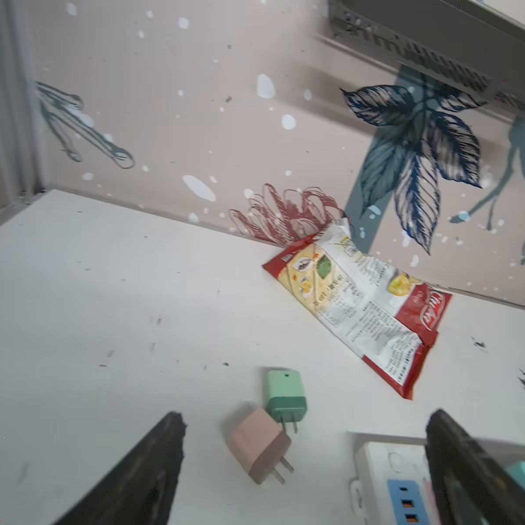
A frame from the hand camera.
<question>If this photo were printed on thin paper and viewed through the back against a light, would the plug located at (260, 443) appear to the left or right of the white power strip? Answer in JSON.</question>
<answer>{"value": "right"}</answer>
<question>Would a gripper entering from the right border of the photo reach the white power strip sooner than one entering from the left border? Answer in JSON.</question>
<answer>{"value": "yes"}</answer>
